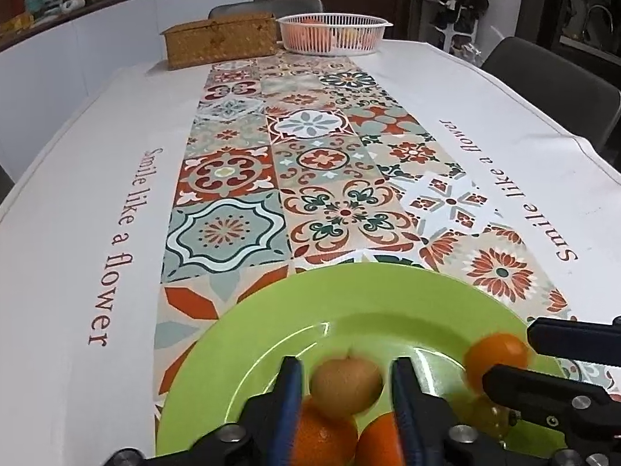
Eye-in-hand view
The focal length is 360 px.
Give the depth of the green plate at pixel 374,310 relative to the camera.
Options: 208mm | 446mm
208mm
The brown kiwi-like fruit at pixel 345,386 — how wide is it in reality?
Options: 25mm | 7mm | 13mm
25mm
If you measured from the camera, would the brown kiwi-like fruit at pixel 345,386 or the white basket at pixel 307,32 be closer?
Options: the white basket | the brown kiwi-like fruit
the brown kiwi-like fruit
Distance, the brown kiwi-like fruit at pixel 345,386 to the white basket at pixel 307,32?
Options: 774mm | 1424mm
774mm
